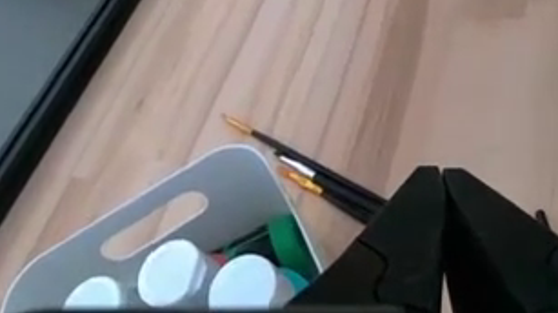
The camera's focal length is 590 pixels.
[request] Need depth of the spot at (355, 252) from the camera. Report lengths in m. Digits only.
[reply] 0.074
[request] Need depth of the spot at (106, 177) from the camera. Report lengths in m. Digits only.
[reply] 0.441
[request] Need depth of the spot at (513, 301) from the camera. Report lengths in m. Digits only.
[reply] 0.060
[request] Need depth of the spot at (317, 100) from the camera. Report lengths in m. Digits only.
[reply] 0.395
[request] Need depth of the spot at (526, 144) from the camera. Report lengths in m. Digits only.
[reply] 0.313
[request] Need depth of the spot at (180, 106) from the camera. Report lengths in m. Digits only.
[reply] 0.449
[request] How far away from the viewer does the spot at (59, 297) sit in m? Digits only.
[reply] 0.316
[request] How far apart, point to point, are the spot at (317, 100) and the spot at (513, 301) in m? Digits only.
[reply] 0.339
